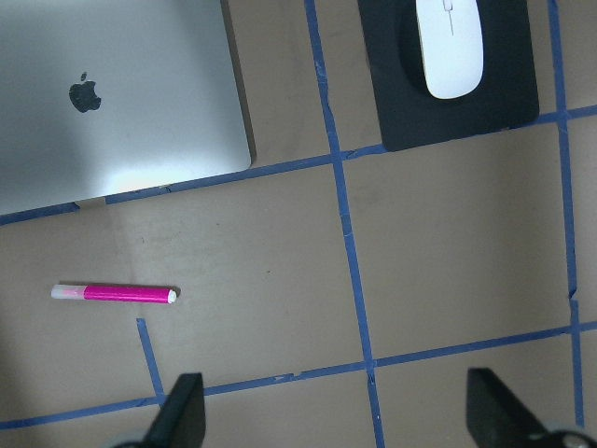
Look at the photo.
Relative to the end effector, the mouse falls on the right.
From the wrist cam's viewpoint, getting the tool on the mouse means going up.
Depth-wise, along the approach, the mouse lies in front of the fingers by 27.4 cm.
